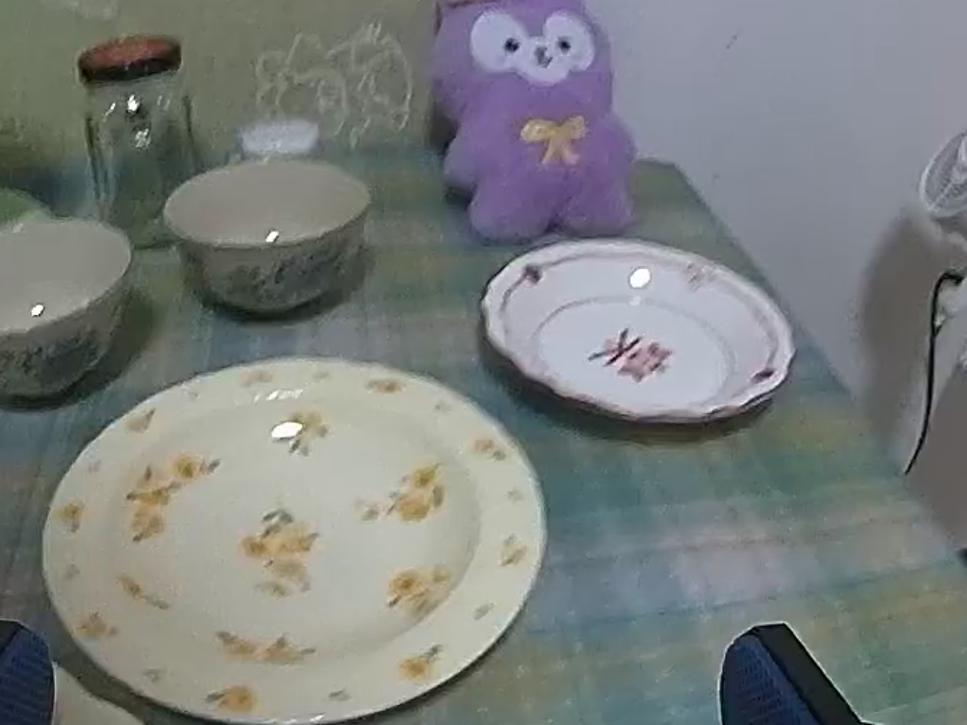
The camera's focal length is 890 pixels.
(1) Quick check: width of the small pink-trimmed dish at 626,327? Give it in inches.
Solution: 6.9
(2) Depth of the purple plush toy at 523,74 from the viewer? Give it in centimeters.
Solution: 58.6
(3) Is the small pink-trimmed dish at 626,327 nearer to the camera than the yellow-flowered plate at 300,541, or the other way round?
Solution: yellow-flowered plate
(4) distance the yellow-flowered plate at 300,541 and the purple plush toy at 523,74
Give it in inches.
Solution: 14.7
